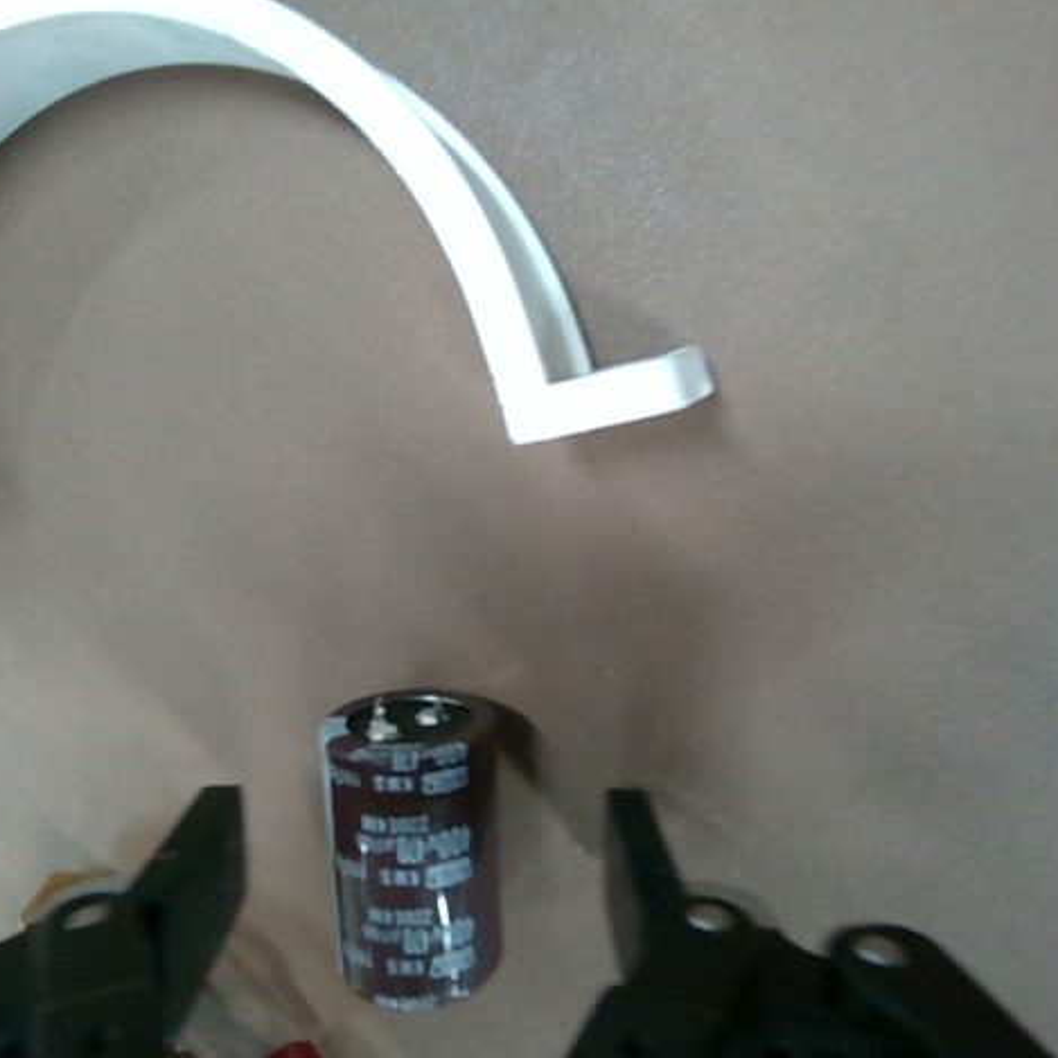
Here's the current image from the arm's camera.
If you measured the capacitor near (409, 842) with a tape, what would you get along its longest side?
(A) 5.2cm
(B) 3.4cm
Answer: A
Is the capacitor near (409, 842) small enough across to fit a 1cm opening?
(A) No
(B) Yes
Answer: A
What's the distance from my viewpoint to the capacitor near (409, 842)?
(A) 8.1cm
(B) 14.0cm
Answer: B
